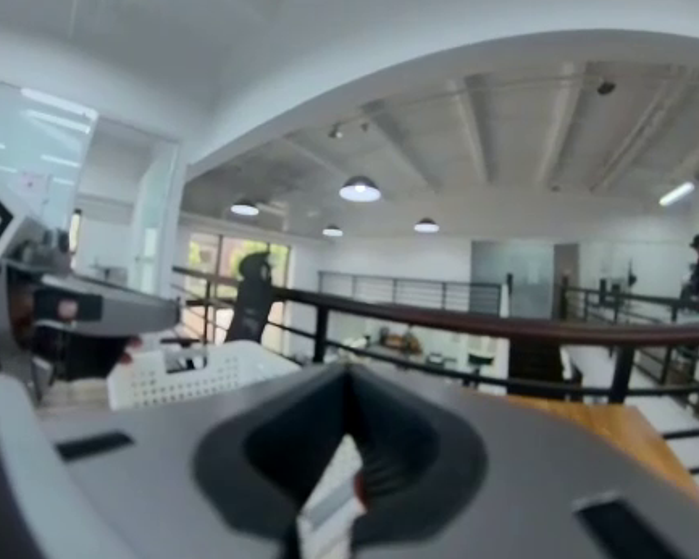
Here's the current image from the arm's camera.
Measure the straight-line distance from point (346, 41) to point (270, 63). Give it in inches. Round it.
36 in
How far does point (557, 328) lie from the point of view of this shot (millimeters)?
674 mm
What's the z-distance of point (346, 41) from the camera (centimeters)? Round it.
111 cm
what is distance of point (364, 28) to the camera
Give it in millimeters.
1037 mm
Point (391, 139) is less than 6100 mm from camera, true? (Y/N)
Y
